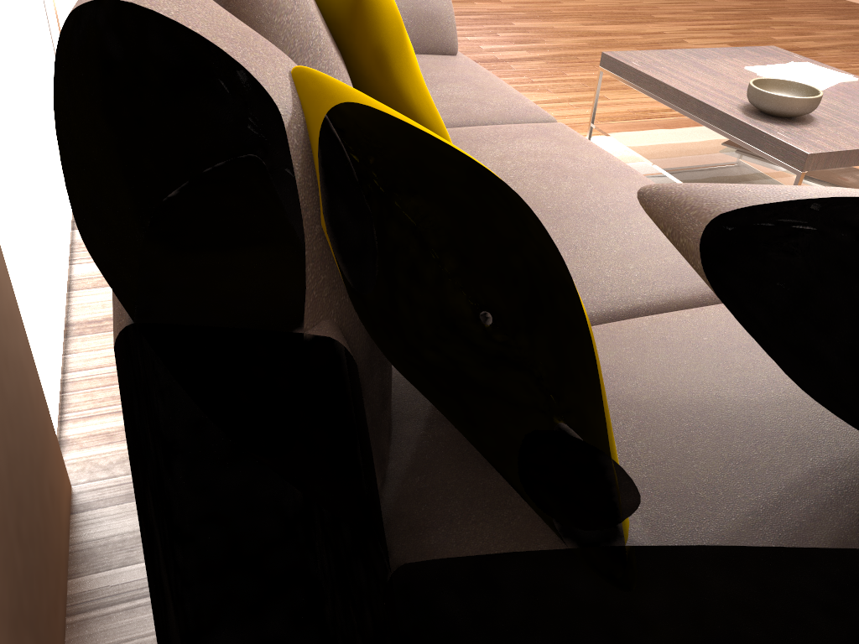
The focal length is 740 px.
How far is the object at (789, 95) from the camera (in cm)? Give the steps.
Endpoints: (747, 91), (819, 103)
Actual size ≈ 23.4 cm
Size in pixels = sqrt((819 - 747)^2 + (103 - 91)^2) = 73 px
Depth = focal length * actual size / size in pixels = 740 * 23.4 / 73 = 237.2 cm
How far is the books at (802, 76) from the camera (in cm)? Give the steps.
Endpoints: (746, 67), (858, 79)
Actual size ≈ 42.8 cm
Size in pixels = sqrt((858 - 746)^2 + (79 - 67)^2) = 113 px
Depth = focal length * actual size / size in pixels = 740 * 42.8 / 113 = 280.3 cm
